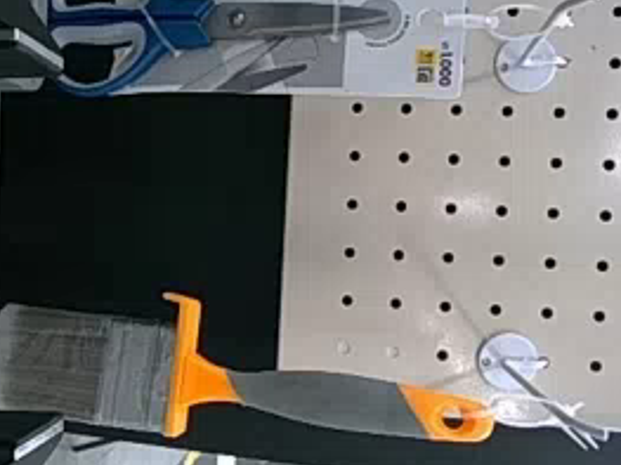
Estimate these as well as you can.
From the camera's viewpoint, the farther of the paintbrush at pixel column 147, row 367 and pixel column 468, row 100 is pixel column 468, row 100.
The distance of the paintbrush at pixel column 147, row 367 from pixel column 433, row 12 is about 0.279 m.
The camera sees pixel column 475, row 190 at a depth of 0.409 m.
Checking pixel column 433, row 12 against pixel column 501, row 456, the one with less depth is pixel column 433, row 12.
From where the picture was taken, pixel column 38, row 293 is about 0.448 m away.
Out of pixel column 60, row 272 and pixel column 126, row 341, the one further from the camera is pixel column 60, row 272.
